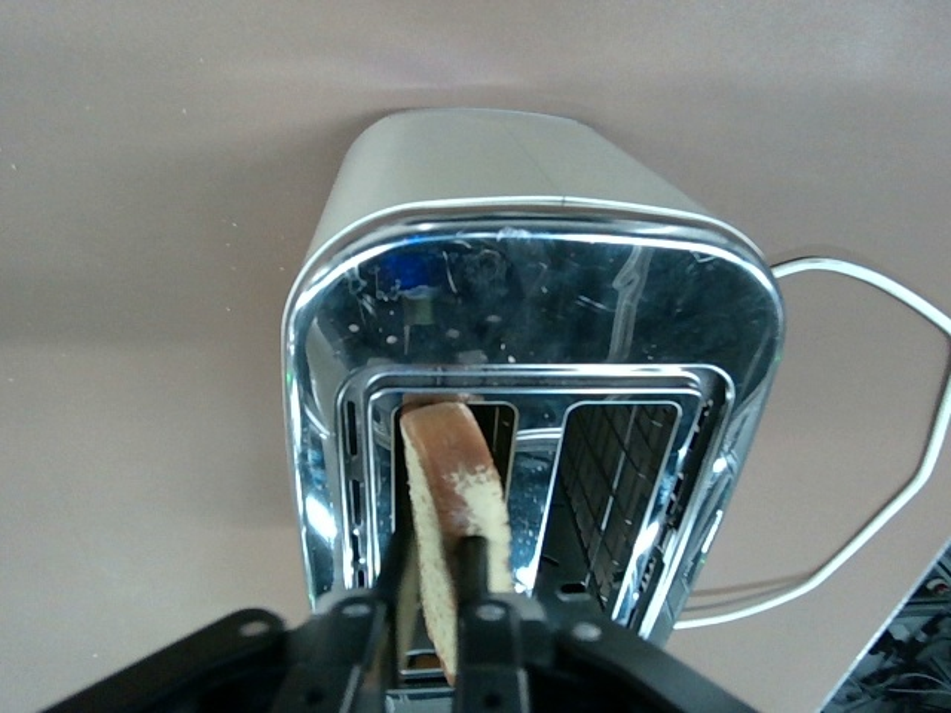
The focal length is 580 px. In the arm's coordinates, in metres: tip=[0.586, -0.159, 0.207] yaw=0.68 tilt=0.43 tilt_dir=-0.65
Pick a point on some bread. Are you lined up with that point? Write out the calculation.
Bread: pixel (448, 462)
Where the gripper would land: (441, 568)
Error right in the picture ≈ 0.004 m
Error up in the picture ≈ 0.030 m
Picture right, in the arm's axes = (cos(yaw), sin(yaw)) = (cos(0.68), sin(0.68)) = (0.778, 0.629)
Picture up, in the arm's axes = (-sin(yaw), cos(yaw)) = (-0.629, 0.778)
Move = error right · picture right + error up · picture up = 0.004 · (0.778, 0.629) + 0.030 · (-0.629, 0.778) = (-0.016, 0.026) m
New position = tip + move = (0.586, -0.159) + (-0.016, 0.026) = (0.570, -0.133) m
Distance to move = √((-0.016)² + 0.026²) = 0.031 m
Lined up (within 0.02 m)? 0.031 ≥ 0.02, so no
